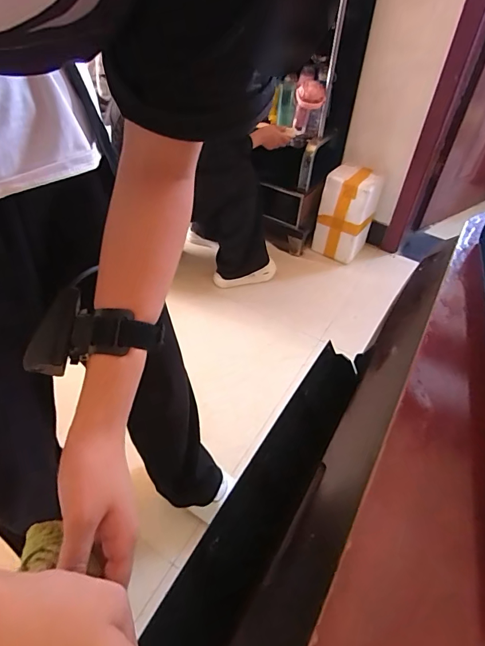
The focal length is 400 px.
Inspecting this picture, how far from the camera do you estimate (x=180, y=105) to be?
256mm

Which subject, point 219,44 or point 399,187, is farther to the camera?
point 399,187

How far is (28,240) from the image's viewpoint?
43.0 cm

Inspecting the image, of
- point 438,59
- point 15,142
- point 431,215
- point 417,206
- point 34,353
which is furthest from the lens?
point 431,215

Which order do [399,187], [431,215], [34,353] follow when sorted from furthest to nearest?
[431,215]
[399,187]
[34,353]

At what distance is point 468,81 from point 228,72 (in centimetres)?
167.3

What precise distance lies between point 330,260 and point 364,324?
0.333m

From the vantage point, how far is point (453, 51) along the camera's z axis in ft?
4.126

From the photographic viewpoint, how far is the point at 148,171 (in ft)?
1.038

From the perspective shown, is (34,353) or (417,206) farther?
(417,206)

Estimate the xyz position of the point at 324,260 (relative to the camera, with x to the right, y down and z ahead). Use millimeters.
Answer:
(350, -272, 1689)

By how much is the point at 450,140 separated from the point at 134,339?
178.8 cm

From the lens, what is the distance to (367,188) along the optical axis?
1468mm

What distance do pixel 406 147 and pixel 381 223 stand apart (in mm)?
336

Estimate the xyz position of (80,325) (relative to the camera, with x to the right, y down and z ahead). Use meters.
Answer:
(-0.131, 0.001, 0.323)

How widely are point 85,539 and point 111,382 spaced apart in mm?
101

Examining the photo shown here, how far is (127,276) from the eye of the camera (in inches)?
12.74

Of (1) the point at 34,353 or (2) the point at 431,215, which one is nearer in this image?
(1) the point at 34,353

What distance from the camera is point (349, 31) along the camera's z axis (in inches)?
52.96

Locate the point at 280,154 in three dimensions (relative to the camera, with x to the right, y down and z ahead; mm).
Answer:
(154, -685, 1560)

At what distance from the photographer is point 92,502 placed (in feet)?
0.885

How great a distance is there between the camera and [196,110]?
258 millimetres

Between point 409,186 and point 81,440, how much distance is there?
1.683m
